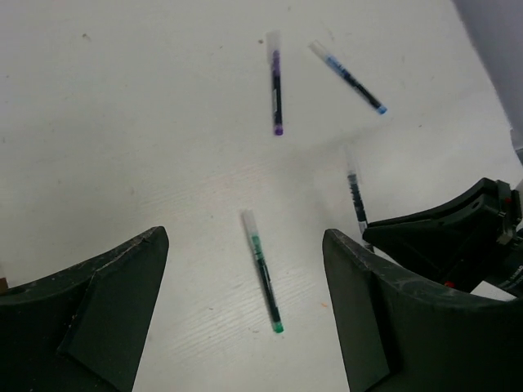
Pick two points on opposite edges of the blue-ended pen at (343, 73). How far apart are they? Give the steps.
Real span ≈ 14.2 cm
Endpoints: (311, 42), (383, 113)
Span in pixels = √((383 − 311)² + (113 − 42)²) = 101 px
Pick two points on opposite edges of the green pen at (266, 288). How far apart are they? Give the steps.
Real span ≈ 14.3 cm
Endpoints: (246, 210), (278, 332)
Span in pixels = √((278 − 246)² + (332 − 210)²) = 126 px
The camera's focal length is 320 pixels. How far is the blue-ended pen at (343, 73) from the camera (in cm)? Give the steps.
Distance = focal length × real span / span in pixels = 320 × 14.2 / 101 = 45.0 cm
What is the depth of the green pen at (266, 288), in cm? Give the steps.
Distance = focal length × real span / span in pixels = 320 × 14.3 / 126 = 36.3 cm
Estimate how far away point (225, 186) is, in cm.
37.1
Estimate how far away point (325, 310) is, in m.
0.39
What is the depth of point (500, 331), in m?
0.04
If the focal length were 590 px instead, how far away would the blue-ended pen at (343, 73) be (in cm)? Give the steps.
Distance = focal length × real span / span in pixels = 590 × 14.2 / 101 = 83.0 cm
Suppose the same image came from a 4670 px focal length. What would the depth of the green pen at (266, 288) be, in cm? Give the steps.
Distance = focal length × real span / span in pixels = 4670 × 14.3 / 126 = 530.0 cm
